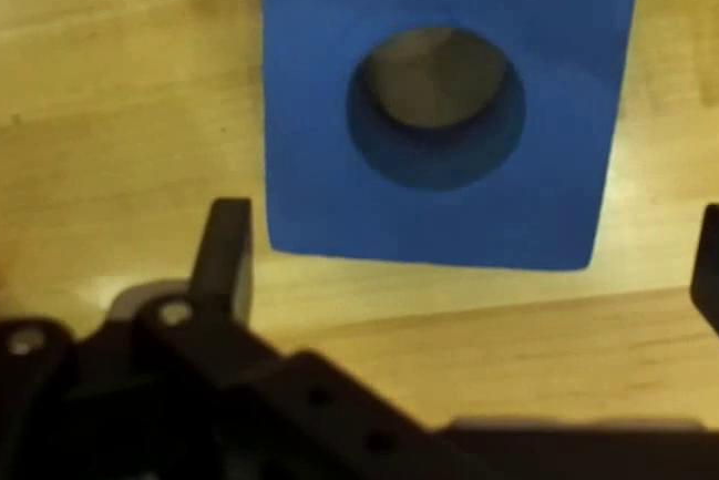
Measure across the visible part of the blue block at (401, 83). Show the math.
Real span ~ 7.6 cm
Edges: (264, 77), (620, 94)
Apparent span = sqrt((620 - 264)**2 + (94 - 77)**2) = 356 px
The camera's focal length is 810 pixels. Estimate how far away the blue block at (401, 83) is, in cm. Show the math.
Depth = focal length * real span / apparent span = 810 * 7.6 / 356 = 17.3 cm
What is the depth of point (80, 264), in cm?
24.6
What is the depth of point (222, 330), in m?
0.109
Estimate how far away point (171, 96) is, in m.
0.221
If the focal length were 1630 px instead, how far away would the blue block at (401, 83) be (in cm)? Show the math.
Depth = focal length * real span / apparent span = 1630 * 7.6 / 356 = 34.8 cm
